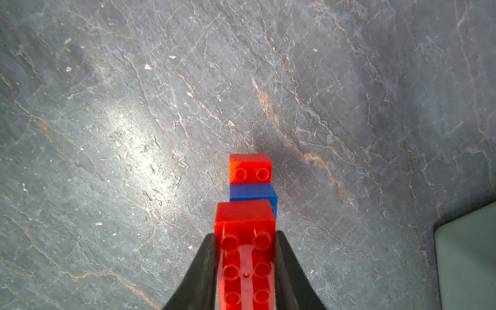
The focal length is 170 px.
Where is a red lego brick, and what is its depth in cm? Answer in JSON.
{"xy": [250, 167], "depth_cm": 12.8}
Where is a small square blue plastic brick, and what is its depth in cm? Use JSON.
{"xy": [254, 191], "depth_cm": 11.8}
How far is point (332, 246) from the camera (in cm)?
22.5
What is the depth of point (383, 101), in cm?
18.5
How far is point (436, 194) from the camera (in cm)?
21.9
